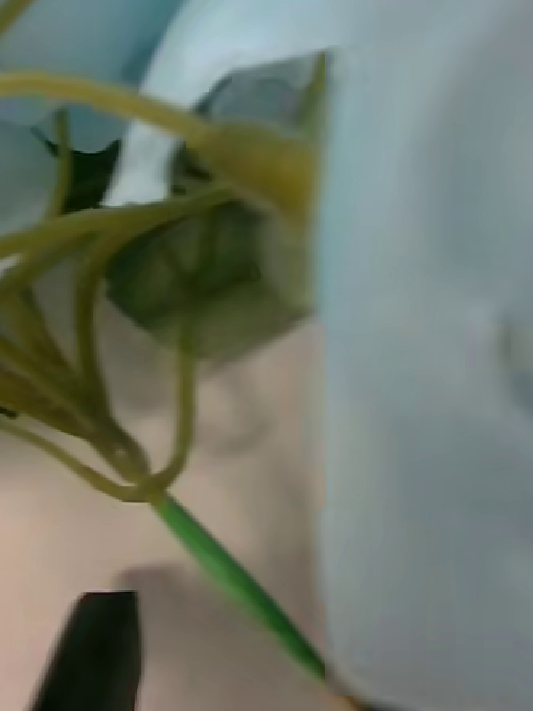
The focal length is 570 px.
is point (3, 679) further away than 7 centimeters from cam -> yes
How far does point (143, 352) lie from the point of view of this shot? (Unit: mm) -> about 101 millimeters
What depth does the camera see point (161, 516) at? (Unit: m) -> about 0.108 meters
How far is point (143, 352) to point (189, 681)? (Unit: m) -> about 0.071 meters
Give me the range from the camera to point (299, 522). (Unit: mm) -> about 114 millimeters
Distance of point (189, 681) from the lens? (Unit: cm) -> about 12.0 centimeters
